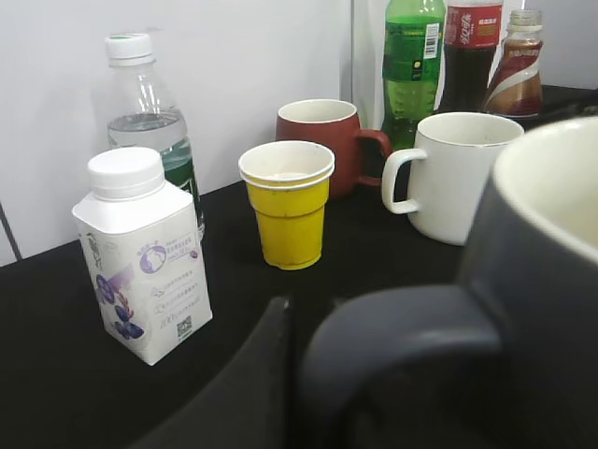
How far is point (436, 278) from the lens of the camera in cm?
33.5

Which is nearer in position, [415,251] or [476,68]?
[415,251]

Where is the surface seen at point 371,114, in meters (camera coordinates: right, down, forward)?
(0.097, -0.127, 0.617)

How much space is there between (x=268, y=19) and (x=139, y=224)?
308mm

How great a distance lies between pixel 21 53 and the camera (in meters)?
0.34

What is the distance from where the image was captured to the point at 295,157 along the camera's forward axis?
1.206ft

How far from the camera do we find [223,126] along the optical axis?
0.47 metres

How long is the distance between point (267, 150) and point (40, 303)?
0.20m

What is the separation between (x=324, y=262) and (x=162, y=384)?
0.15 metres

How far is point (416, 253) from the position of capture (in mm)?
363

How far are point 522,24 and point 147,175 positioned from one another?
1.404 feet

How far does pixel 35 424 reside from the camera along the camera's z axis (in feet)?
0.80

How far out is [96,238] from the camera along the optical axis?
248 mm

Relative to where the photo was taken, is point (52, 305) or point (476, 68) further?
point (476, 68)

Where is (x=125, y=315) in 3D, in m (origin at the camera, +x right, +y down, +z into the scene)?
(-0.099, 0.061, 0.264)

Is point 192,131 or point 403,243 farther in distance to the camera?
point 192,131

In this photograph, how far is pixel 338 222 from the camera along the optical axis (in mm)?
413

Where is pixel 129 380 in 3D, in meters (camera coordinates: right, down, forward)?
(-0.097, 0.098, 0.266)

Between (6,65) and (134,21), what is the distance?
0.10 m

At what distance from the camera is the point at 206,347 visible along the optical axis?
0.935 feet

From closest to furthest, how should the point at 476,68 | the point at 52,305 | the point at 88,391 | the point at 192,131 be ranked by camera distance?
the point at 88,391, the point at 52,305, the point at 192,131, the point at 476,68

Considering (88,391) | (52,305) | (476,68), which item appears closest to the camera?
(88,391)
